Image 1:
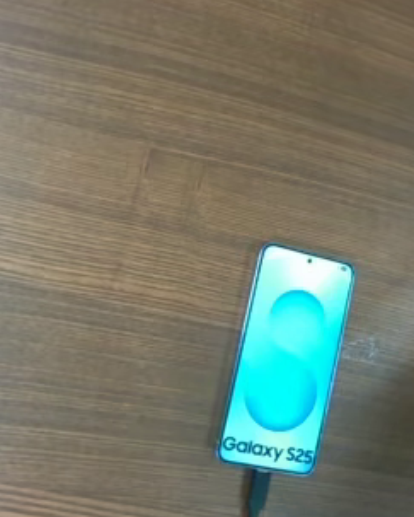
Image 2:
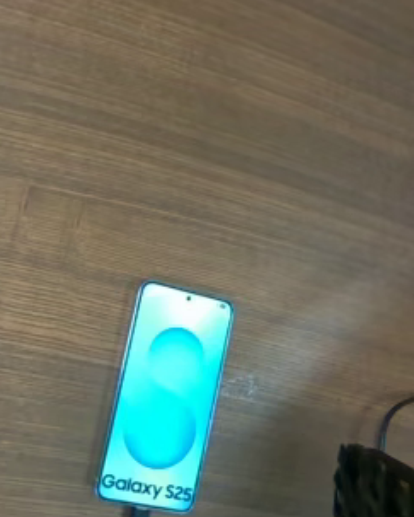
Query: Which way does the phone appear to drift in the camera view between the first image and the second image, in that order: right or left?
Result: left
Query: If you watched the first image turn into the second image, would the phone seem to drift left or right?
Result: left
